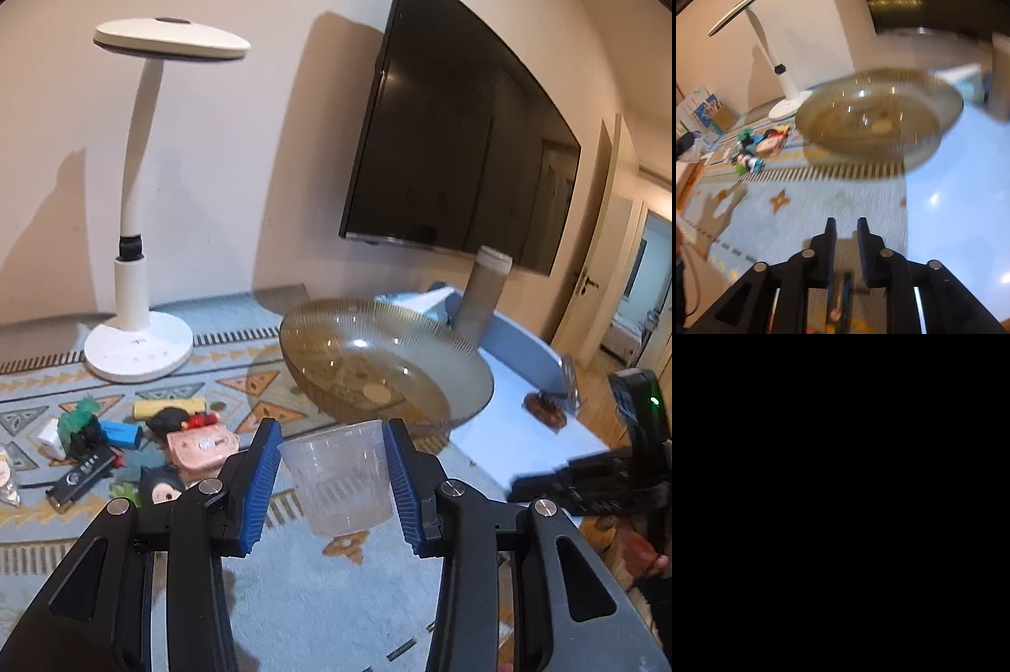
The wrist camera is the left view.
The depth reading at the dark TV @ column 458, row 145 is 481 millimeters.
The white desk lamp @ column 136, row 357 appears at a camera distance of 333 millimeters.
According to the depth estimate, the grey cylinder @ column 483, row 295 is 546 millimeters from the camera.
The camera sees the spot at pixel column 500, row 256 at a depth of 506 millimeters.
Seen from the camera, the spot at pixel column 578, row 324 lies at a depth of 1568 millimeters.
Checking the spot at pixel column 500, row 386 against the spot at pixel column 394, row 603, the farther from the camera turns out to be the spot at pixel column 500, row 386.
